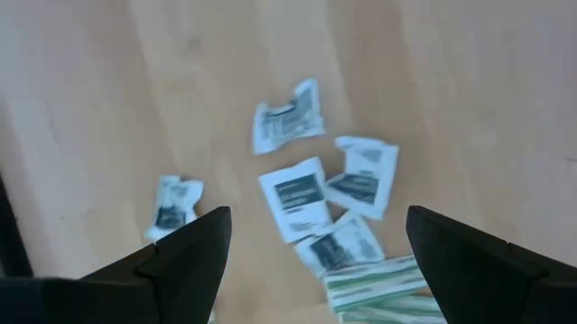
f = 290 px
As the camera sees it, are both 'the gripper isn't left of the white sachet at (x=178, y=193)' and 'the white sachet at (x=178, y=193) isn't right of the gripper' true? Yes
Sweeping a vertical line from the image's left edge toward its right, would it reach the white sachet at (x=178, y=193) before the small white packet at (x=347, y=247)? Yes
